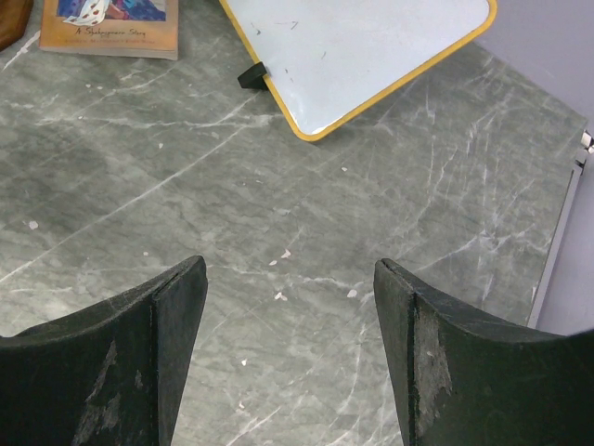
The along-axis distance from the fingertips to the small picture book located at (x=136, y=28) works out to 0.308 m.
The remaining forward travel before the fingers are even with the white board located at (x=332, y=55) is 0.269 m.
In the left-right direction, the small picture book located at (x=136, y=28) is displaced from the claw by 0.171 m left.
To reach the white board located at (x=332, y=55), the hand has to go right.
